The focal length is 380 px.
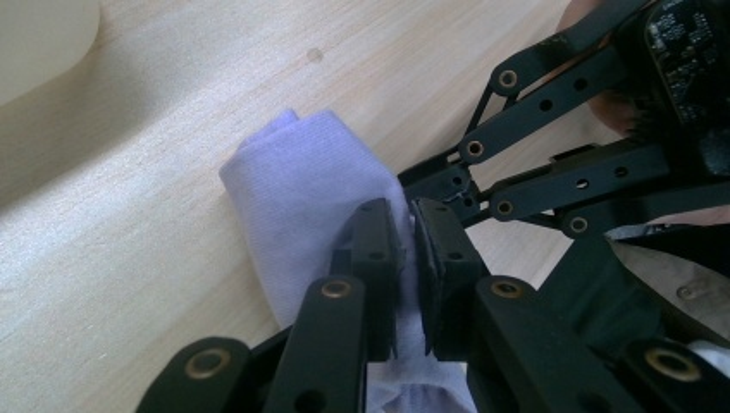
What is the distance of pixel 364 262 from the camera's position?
70mm

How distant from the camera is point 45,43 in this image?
0.111 meters

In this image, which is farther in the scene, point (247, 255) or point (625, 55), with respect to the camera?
point (247, 255)

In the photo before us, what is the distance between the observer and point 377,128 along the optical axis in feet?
0.513

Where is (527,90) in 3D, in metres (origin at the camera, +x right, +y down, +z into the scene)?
(0.057, -0.041, 0.131)

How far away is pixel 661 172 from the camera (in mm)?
106

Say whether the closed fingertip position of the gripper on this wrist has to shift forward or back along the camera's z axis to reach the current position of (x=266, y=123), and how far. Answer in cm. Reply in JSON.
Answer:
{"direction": "forward", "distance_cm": 2.5}

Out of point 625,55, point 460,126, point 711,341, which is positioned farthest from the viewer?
point 711,341

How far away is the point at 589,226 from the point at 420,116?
0.268ft

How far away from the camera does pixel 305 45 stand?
145mm

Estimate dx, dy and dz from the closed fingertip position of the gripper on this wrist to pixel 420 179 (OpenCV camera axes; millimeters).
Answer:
(9, -17, 15)

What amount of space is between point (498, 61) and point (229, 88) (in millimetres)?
129

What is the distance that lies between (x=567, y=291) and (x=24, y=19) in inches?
12.39

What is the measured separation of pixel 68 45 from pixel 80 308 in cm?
8.0

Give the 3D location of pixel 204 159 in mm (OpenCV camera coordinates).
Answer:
(-56, -17, 129)

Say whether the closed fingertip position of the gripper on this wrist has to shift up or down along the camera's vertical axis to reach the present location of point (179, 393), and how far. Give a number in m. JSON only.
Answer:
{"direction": "down", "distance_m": 0.017}

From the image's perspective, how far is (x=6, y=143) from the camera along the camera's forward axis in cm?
10.8

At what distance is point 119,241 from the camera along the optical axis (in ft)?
0.388

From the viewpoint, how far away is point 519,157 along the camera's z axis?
18.7 cm

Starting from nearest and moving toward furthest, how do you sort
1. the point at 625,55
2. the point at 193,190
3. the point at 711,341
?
the point at 625,55, the point at 193,190, the point at 711,341

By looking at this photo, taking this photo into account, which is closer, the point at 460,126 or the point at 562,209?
the point at 562,209

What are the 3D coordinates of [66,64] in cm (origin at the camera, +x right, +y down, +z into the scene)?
(-9.1, -4.3, 11.2)

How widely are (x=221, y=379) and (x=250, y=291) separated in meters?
0.085

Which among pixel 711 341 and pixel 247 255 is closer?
pixel 247 255

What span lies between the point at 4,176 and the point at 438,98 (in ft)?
0.512

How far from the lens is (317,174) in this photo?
0.290 feet

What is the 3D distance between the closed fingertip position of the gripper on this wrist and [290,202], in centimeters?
3.8
